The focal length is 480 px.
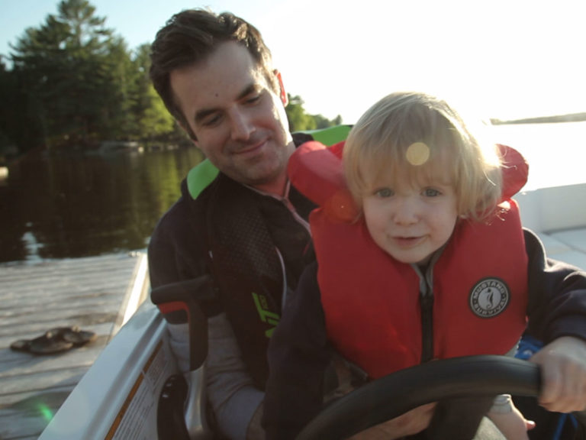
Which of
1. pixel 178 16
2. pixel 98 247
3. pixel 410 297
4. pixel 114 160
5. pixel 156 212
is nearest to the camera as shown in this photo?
pixel 410 297

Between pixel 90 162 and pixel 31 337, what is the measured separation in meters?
33.7

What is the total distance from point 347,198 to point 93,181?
24.1m

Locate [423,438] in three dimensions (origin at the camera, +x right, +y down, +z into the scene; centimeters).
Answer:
(30, 50, 109)

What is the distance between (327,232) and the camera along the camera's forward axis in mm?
1159

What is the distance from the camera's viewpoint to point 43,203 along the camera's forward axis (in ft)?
55.9

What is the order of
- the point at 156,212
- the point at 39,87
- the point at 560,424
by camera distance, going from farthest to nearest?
1. the point at 39,87
2. the point at 156,212
3. the point at 560,424

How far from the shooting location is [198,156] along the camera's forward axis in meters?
37.6

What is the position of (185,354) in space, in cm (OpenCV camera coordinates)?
(-36, 45, 164)

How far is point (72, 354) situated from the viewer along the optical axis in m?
3.60

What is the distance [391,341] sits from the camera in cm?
108

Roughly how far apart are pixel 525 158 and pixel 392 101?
36cm

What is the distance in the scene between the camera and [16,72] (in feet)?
151

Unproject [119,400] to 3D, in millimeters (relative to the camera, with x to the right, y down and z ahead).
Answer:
(-422, 440, 1194)

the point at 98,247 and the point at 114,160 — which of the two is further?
the point at 114,160

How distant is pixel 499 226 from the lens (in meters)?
1.09

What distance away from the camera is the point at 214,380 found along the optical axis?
1.65m

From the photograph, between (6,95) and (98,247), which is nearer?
(98,247)

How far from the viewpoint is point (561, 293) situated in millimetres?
968

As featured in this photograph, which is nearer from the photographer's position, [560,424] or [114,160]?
[560,424]

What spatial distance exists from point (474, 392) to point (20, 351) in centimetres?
390

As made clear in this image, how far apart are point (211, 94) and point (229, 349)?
2.87 ft

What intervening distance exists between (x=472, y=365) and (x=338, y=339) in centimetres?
45
